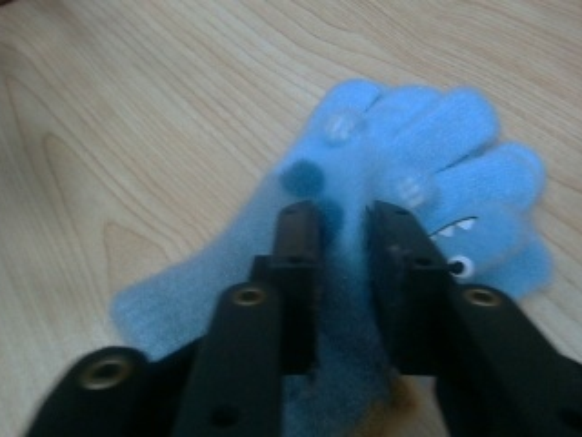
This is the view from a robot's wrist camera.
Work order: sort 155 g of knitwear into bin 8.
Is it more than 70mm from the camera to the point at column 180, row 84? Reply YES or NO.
YES

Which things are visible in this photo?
A blue knitted item with a cartoon face and a black gripper are visible above a wood-grain surface.

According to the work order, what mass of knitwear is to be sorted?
155 g

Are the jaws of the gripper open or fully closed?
They are open.

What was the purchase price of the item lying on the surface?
The photo does not show its price.

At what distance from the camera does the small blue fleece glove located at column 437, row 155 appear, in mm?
106mm

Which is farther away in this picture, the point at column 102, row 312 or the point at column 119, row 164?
the point at column 119, row 164

